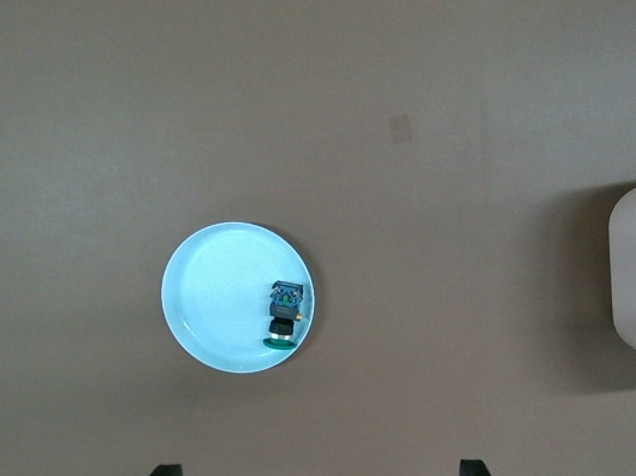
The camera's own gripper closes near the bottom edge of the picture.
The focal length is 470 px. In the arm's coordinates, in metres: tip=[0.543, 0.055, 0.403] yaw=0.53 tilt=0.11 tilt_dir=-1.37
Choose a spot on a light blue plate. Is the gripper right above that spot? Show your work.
Light blue plate: at (223, 271)
Spot straight below the gripper: (357, 279)
Gap right in the picture ≈ -0.164 m
Gap up in the picture ≈ 0.014 m
Picture right, in the arm's axes = (cos(yaw), sin(yaw)) = (cos(0.53), sin(0.53)) = (0.863, 0.506)
Picture up, in the arm's axes = (-sin(yaw), cos(yaw)) = (-0.506, 0.863)
Move = gap right · picture right + gap up · picture up = -0.164 · (0.863, 0.506) + 0.014 · (-0.506, 0.863) = (-0.149, -0.071) m
Target = tip + move = (0.543, 0.055) + (-0.149, -0.071) = (0.394, -0.016) m
Distance to move = √((-0.149)² + (-0.071)²) = 0.165 m
Lined up (within 0.02 m)? 0.165 ≥ 0.02, so no
